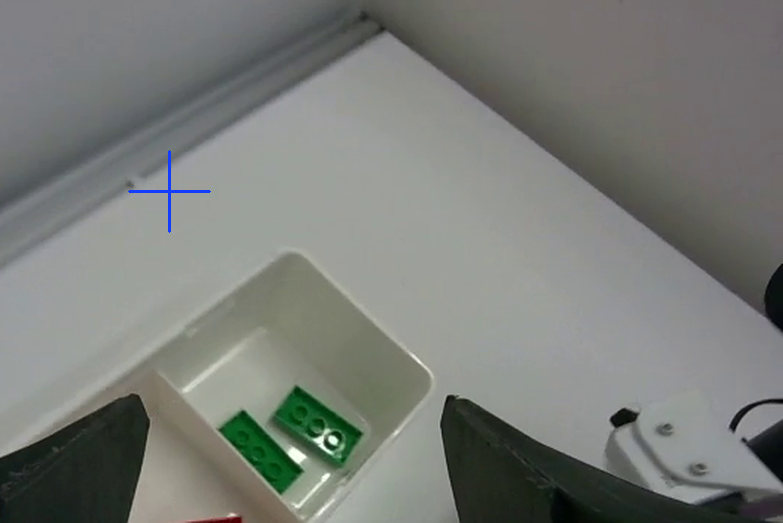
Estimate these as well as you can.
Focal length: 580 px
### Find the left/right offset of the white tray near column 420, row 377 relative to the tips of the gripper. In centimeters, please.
right 7.7 cm

